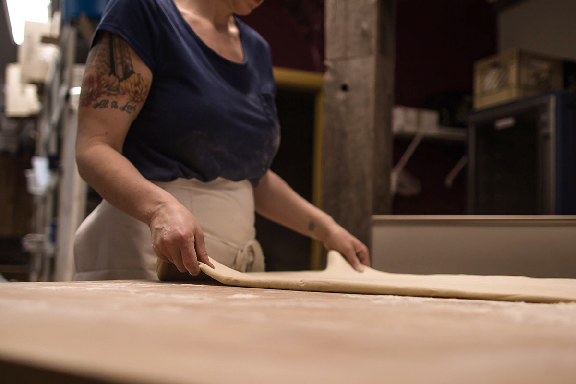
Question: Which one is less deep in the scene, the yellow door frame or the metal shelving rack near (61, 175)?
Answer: metal shelving rack

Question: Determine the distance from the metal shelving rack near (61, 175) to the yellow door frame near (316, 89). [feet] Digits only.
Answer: 3.9

